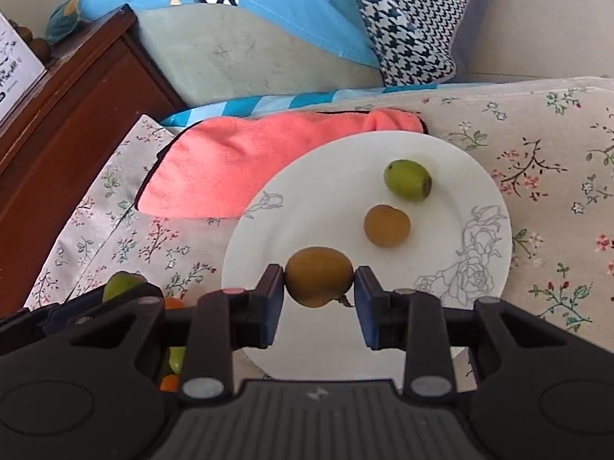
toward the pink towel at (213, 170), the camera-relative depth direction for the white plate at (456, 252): farther
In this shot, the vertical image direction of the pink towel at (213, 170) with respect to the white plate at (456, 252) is up.
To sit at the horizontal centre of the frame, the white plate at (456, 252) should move left.
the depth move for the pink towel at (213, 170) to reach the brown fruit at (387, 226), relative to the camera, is closer
